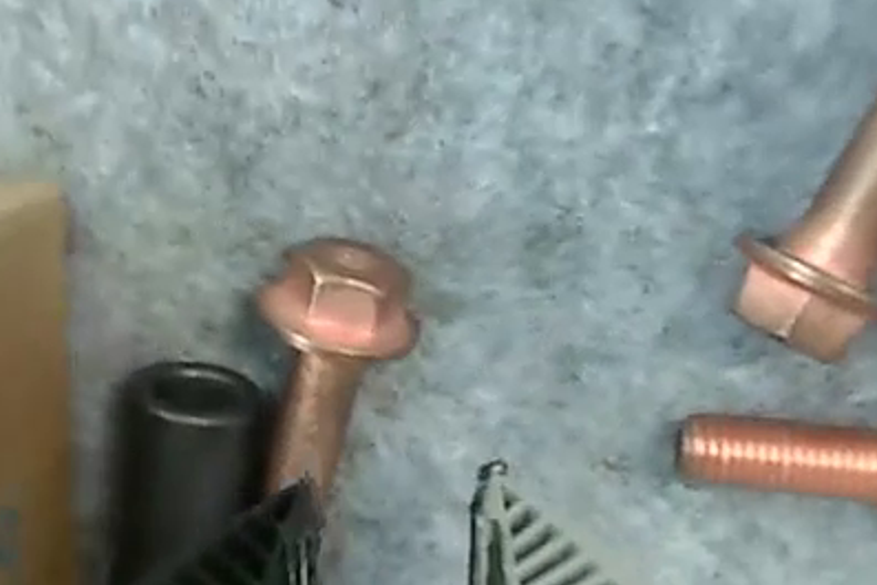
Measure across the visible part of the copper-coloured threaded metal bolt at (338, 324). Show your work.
Physical size ≈ 2.8 cm
Opposite edges: (335, 238), (343, 444)
Size in the image = sqrt((343 - 335)^2 + (444 - 238)^2) = 206 px
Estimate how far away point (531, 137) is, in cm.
12.4
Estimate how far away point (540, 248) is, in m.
0.129
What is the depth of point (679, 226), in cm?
12.6
